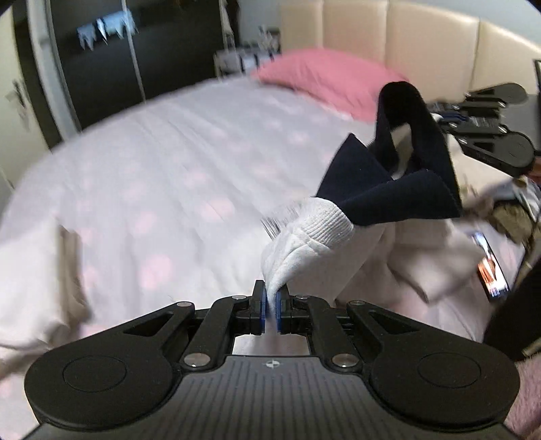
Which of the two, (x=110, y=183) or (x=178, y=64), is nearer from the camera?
(x=110, y=183)

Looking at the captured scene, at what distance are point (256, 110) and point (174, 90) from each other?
1731 mm

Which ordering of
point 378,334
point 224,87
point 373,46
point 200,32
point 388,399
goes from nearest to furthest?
point 388,399
point 378,334
point 373,46
point 224,87
point 200,32

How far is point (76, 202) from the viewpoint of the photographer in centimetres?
58.2

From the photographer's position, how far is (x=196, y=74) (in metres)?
2.123

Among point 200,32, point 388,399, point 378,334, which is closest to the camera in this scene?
point 388,399

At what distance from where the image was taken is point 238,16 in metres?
1.870

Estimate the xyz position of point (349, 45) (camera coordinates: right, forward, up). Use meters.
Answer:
(0.432, 1.079, 0.982)

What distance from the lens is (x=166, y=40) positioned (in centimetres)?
173.9

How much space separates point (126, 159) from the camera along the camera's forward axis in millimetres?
728

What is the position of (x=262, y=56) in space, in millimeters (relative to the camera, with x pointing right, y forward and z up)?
(-69, 1621, 1290)

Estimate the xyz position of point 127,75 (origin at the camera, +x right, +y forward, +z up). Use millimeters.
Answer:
(-1345, 1759, 1390)

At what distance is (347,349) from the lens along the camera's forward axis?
62 mm

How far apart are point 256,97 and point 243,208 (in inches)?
31.11

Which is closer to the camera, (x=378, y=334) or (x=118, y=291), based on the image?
(x=378, y=334)

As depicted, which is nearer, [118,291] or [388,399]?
[388,399]

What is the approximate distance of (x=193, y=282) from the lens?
37.9cm

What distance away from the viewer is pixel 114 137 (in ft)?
2.978

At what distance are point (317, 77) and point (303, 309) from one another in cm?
109.2

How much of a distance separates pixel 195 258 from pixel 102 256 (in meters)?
0.215

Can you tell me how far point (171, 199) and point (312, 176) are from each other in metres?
0.334

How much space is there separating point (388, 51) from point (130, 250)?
1.322 m

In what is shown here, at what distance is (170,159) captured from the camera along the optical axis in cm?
68.9
